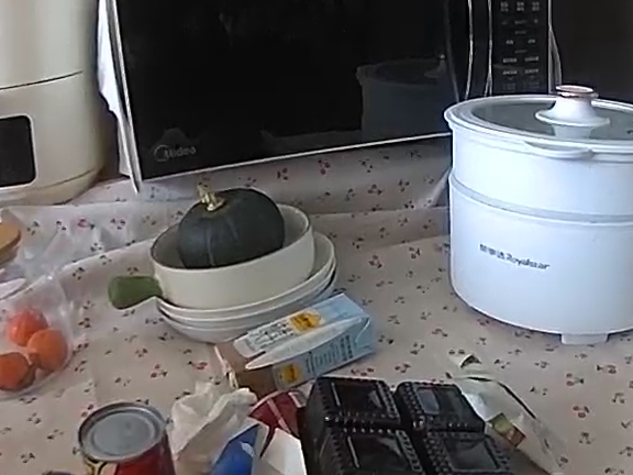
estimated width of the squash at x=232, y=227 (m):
0.097
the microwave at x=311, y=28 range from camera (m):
0.607
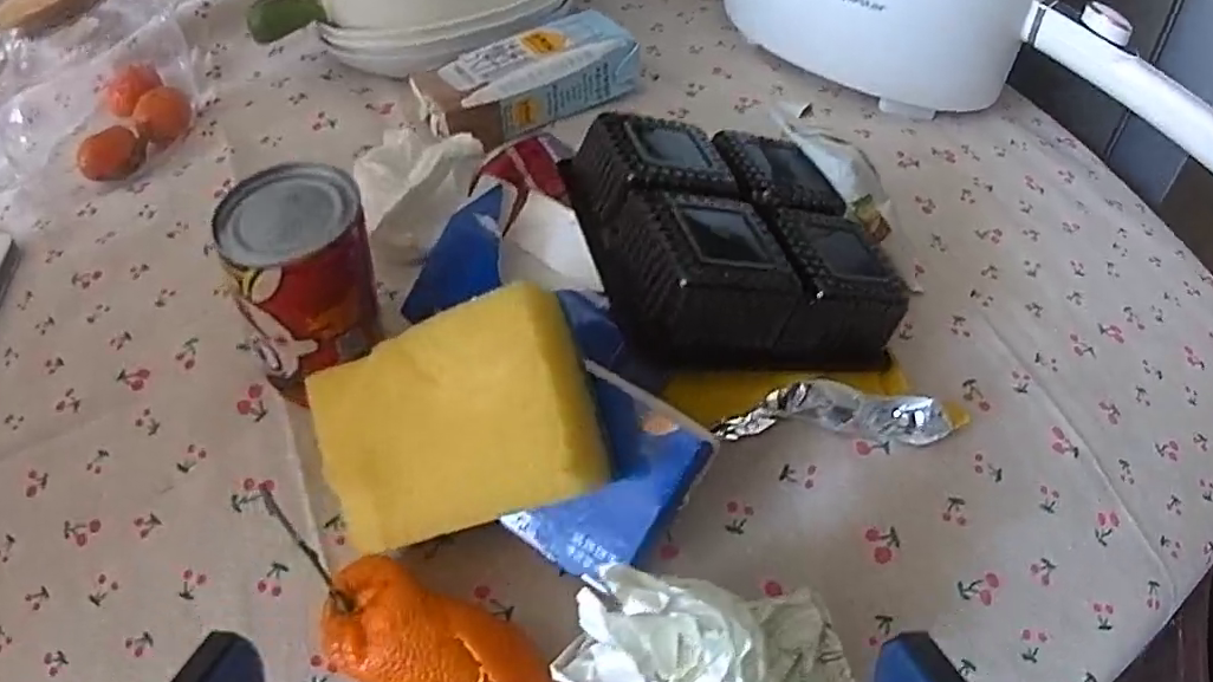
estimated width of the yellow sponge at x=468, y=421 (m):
0.059
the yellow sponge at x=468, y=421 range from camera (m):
0.199
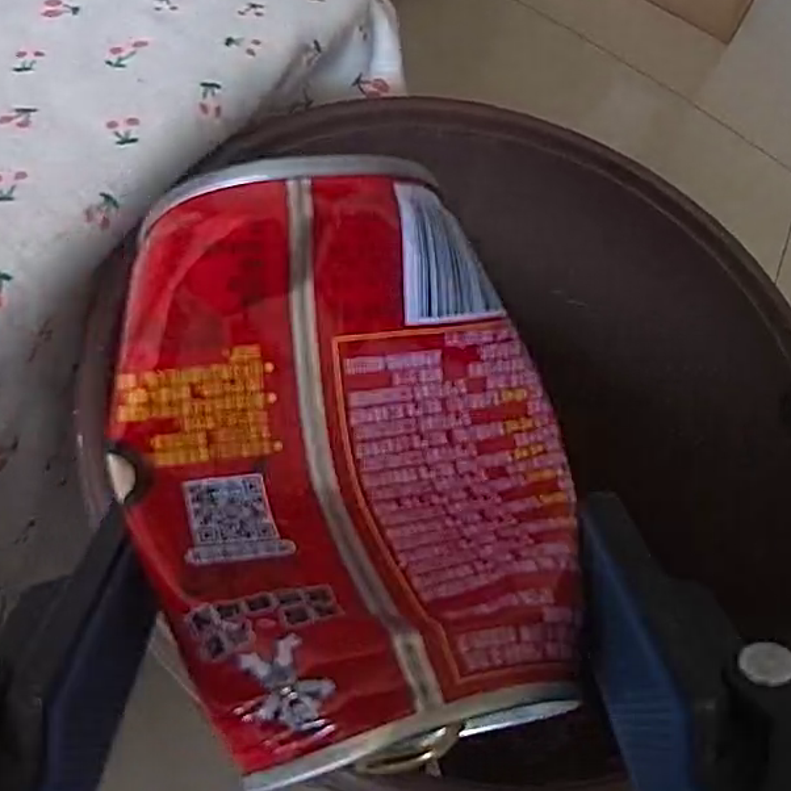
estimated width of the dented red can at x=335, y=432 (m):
0.059
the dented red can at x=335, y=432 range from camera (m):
0.102
